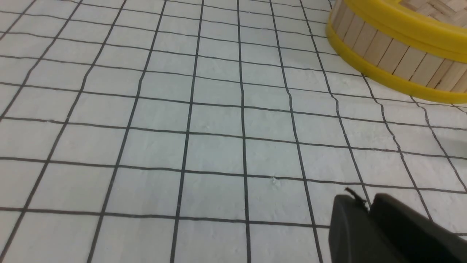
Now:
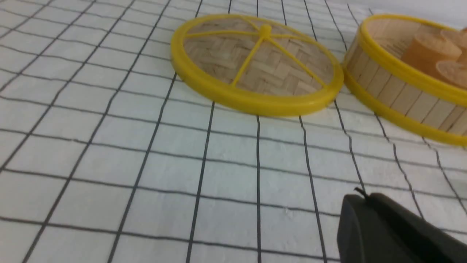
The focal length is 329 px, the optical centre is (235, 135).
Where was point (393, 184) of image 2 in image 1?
[381, 146]
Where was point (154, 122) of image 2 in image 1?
[133, 97]
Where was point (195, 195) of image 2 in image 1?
[180, 170]
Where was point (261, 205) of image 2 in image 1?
[248, 176]
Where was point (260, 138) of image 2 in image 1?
[245, 107]
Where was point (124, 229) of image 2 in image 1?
[107, 210]
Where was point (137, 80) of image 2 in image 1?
[112, 53]
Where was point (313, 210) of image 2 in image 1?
[301, 178]
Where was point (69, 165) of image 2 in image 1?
[46, 147]
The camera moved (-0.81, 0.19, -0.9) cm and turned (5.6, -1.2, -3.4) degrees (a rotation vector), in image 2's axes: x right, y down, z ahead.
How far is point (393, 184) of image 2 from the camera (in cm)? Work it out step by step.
Match in image 1: (381, 146)
Lens distortion: small
Corrected for the turn = (381, 146) rotated by (-5.6, 1.2, 3.4) degrees = (389, 188)
Shift in x = 389 − 393 = -4 px, too small to triangulate
Estimated depth ≈ 30.5 cm
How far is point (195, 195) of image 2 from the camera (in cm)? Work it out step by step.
Match in image 1: (180, 170)
Lens distortion: small
Corrected for the turn = (180, 170) rotated by (-5.6, 1.2, 3.4) degrees = (183, 200)
Shift in x = 183 − 195 = -12 px
Pixels from centre = 183 − 235 = -52 px
Depth = (focal length × move right − pixels from centre × move ahead) ÷ shift = (329 × (-0.81) − (-52) × (-0.9)) ÷ (-12) = (-266.49 − 46.8) ÷ (-12) = -313.29 ÷ (-12) = 26.1 cm
